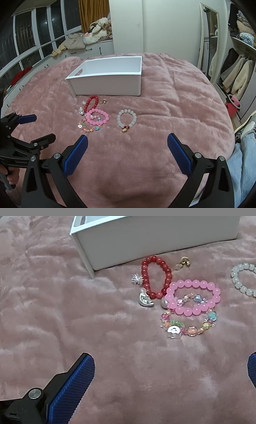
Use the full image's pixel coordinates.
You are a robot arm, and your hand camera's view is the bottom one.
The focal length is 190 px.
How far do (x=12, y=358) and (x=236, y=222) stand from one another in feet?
1.431

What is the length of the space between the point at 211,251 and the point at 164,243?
8.1cm

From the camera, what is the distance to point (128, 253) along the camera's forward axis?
30.7 centimetres

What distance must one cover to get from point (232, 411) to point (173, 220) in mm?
273

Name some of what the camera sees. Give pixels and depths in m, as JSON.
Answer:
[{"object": "pink blanket", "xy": [12, 320], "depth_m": 0.290}]

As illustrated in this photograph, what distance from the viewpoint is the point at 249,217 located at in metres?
0.309

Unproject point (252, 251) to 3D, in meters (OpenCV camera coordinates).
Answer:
(0.212, -0.117, 0.260)

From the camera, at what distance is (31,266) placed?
0.364 meters

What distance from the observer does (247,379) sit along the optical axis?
0.586ft

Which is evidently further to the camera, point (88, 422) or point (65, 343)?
point (65, 343)

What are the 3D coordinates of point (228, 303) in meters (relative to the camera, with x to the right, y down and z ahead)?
(0.138, -0.022, 0.238)

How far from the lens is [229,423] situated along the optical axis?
0.161m

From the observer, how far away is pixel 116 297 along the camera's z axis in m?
0.284

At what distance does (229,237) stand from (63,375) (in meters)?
0.345

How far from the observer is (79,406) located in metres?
0.212

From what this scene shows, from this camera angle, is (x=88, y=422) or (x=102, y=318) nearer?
(x=88, y=422)

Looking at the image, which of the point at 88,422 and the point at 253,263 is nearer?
the point at 88,422

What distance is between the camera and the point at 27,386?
0.232m
